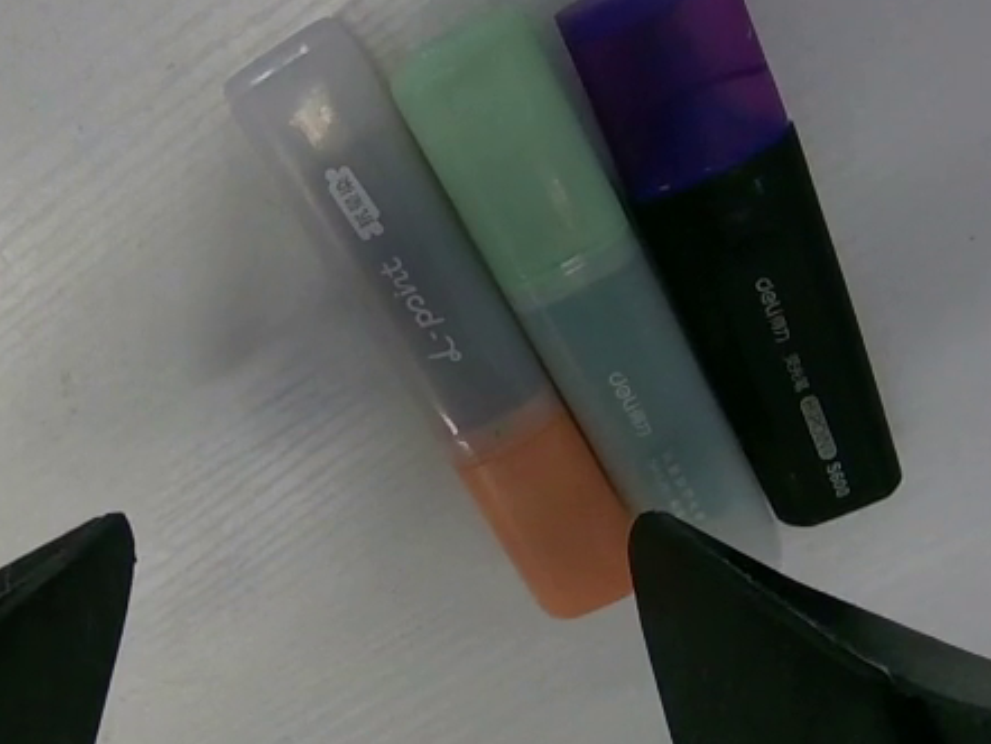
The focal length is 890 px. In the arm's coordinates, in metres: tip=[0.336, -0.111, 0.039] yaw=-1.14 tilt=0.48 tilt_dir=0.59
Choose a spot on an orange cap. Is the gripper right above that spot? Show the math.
Orange cap: at (557, 516)
Spot straight below the gripper: (393, 422)
Offset right in the image: about 0.032 m
Offset up in the image: about -0.010 m
Image right, in the arm's axes = (cos(yaw), sin(yaw)) = (cos(-1.14), sin(-1.14)) = (0.418, -0.909)
Image up, in the arm's axes = (-sin(yaw), cos(yaw)) = (0.909, 0.418)
Move = offset right * image right + offset up * image up = 0.032 * (0.418, -0.909) + (-0.010) * (0.909, 0.418) = (0.004, -0.033) m
Target = tip + move = (0.336, -0.111) + (0.004, -0.033) = (0.340, -0.144) m
Length of the move = sqrt(0.004^2 + (-0.033)^2) = 0.033 m
Lined up (within 0.02 m)? 0.033 >= 0.02, so no
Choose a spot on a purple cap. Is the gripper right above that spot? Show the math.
Purple cap: at (671, 63)
Spot straight below the gripper: (393, 422)
Offset right in the image: about 0.043 m
Offset up in the image: about 0.069 m
Image right, in the arm's axes = (cos(yaw), sin(yaw)) = (cos(-1.14), sin(-1.14)) = (0.418, -0.909)
Image up, in the arm's axes = (-sin(yaw), cos(yaw)) = (0.909, 0.418)
Move = offset right * image right + offset up * image up = 0.043 * (0.418, -0.909) + 0.069 * (0.909, 0.418) = (0.081, -0.010) m
Target = tip + move = (0.336, -0.111) + (0.081, -0.010) = (0.417, -0.121) m
Length of the move = sqrt(0.081^2 + (-0.010)^2) = 0.082 m
Lined up (within 0.02 m)? 0.082 >= 0.02, so no
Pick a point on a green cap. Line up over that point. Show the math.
Green cap: at (492, 117)
Spot straight below the gripper: (393, 422)
Offset right in the image: about 0.016 m
Offset up in the image: about 0.061 m
Image right, in the arm's axes = (cos(yaw), sin(yaw)) = (cos(-1.14), sin(-1.14)) = (0.418, -0.909)
Image up, in the arm's axes = (-sin(yaw), cos(yaw)) = (0.909, 0.418)
Move = offset right * image right + offset up * image up = 0.016 * (0.418, -0.909) + 0.061 * (0.909, 0.418) = (0.062, 0.011) m
Target = tip + move = (0.336, -0.111) + (0.062, 0.011) = (0.398, -0.100) m
Length of the move = sqrt(0.062^2 + 0.011^2) = 0.063 m
Lined up before moving (within 0.02 m)? 0.063 >= 0.02, so no
